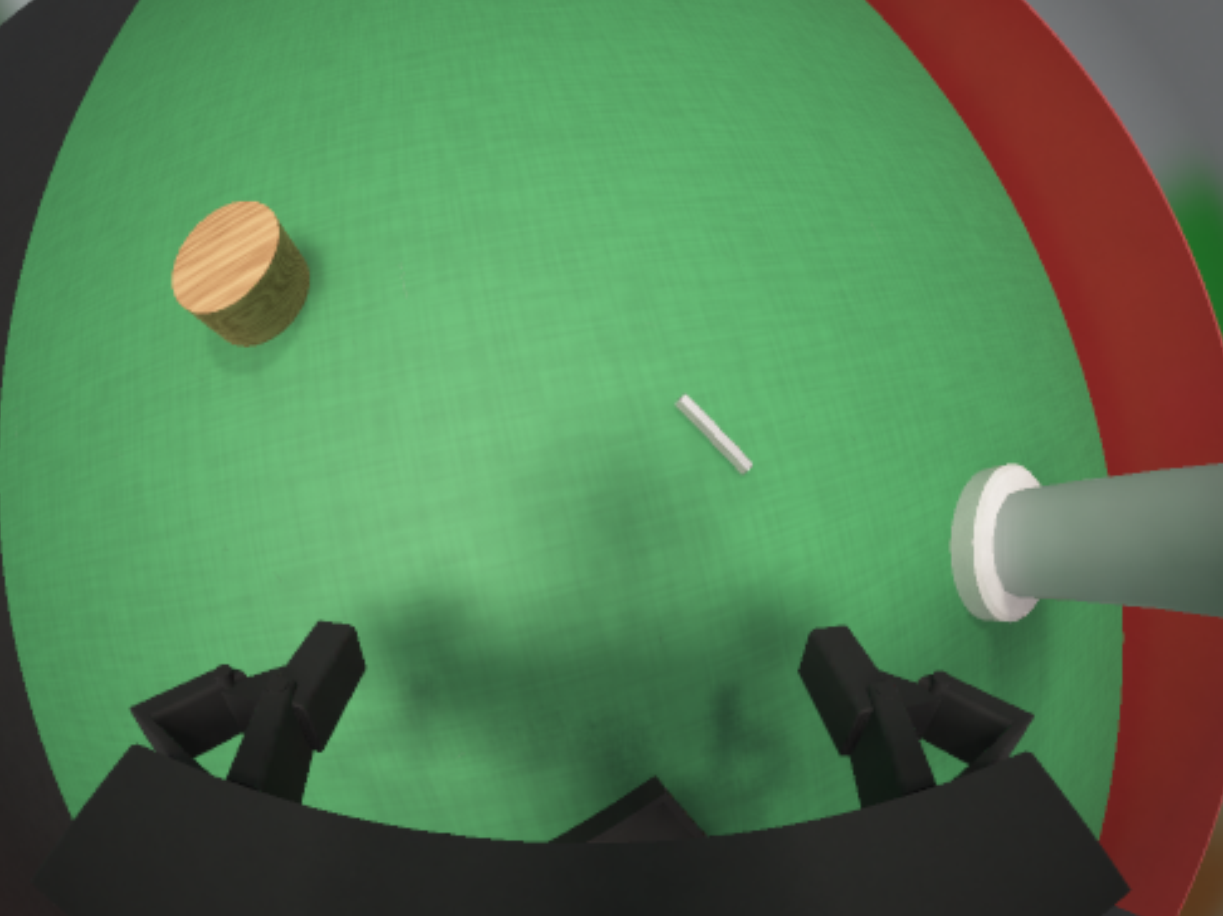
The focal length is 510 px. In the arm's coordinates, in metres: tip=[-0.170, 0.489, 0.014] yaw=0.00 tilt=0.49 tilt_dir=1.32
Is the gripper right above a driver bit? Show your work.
Driver bit: pixel (713, 434)
Where the gripper would land: (555, 612)
Gap right in the picture ≈ 0.064 m
Gap up in the picture ≈ 0.071 m
Picture right, in the arm's axes = (cos(yaw), sin(yaw)) = (cos(0.00), sin(0.00)) = (1.000, 0.000)
Picture up, in the arm's axes = (-sin(yaw), cos(yaw)) = (0.000, 1.000)
Move = gap right * picture right + gap up * picture up = 0.064 * (1.000, 0.000) + 0.071 * (0.000, 1.000) = (0.064, 0.071) m
Target = tip + move = (-0.170, 0.489) + (0.064, 0.071) = (-0.106, 0.560) m
Length of the move = sqrt(0.064^2 + 0.071^2) = 0.096 m
Lined up (within 0.02 m)? 0.096 >= 0.02, so no
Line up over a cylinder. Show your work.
Cylinder: pixel (242, 275)
Where the gripper would land: (555, 612)
Gap right in the picture ≈ -0.128 m
Gap up in the picture ≈ 0.121 m
Picture right, in the arm's axes = (cos(yaw), sin(yaw)) = (cos(0.00), sin(0.00)) = (1.000, 0.000)
Picture up, in the arm's axes = (-sin(yaw), cos(yaw)) = (0.000, 1.000)
Move = gap right * picture right + gap up * picture up = -0.128 * (1.000, 0.000) + 0.121 * (0.000, 1.000) = (-0.128, 0.121) m
Target = tip + move = (-0.170, 0.489) + (-0.128, 0.121) = (-0.298, 0.610) m
Length of the move = sqrt((-0.128)^2 + 0.121^2) = 0.176 m
Already lined up (within 0.02 m)? 0.176 >= 0.02, so no
